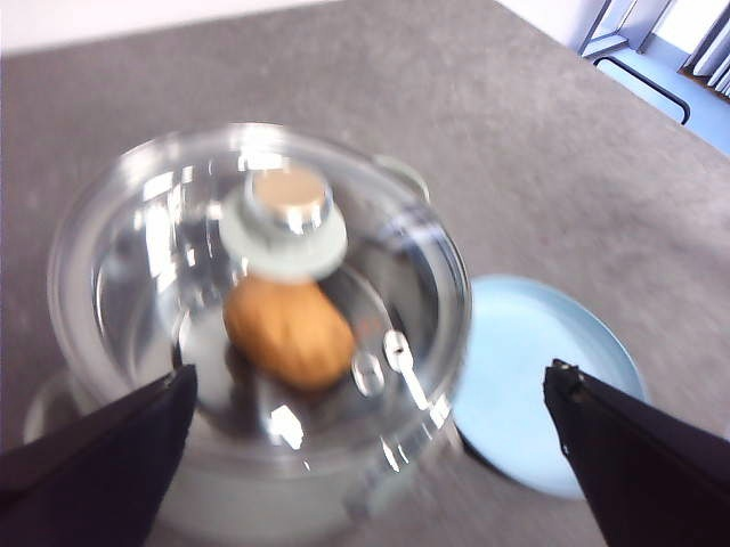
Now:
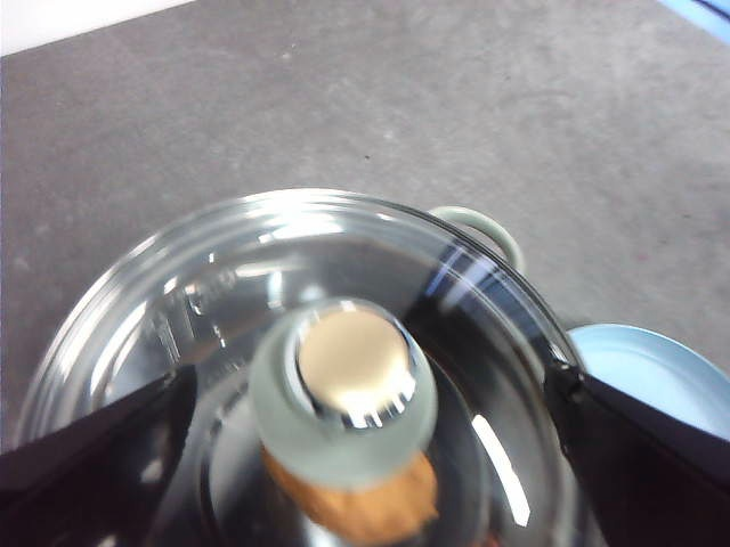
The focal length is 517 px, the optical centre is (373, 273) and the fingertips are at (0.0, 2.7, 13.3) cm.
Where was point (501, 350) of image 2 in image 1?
[403, 249]
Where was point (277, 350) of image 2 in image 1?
[241, 194]
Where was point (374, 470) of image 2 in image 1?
[295, 265]
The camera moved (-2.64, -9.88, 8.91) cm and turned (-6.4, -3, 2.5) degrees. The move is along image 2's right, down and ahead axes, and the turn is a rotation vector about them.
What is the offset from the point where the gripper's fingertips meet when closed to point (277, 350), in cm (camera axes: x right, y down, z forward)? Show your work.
Same point in image 1: (241, 194)
Lens distortion: small
Without the rotation = (241, 194) rotated by (6.4, 3, -2.5) degrees = (262, 140)
Parallax in y = 140 − 350 = -210 px
Pixels from centre = 140 − 273 = -133 px
Depth = (focal length × move down − pixels from centre × move ahead) ÷ parallax = (517 × (-9.88) − (-133) × 8.91) ÷ (-210) = (-5107.96 − (-1185.03)) ÷ (-210) = -3922.93 ÷ (-210) = 18.7 cm
Right of the camera = (x − centre x) × depth ÷ focal length = (277 − 373) × 18.7 ÷ 517 = -3.5 cm
Down from the camera = (y − centre y) × depth ÷ focal length = (350 − 273) × 18.7 ÷ 517 = 2.8 cm
From the fingertips = (right, down, depth) − fingertips = (-3.5, 2.8, 18.7) − (0.0, 2.7, 13.3) = (-3.5, 0.1, 5.4) cm
If I closed now, would that point be between the fingertips? no
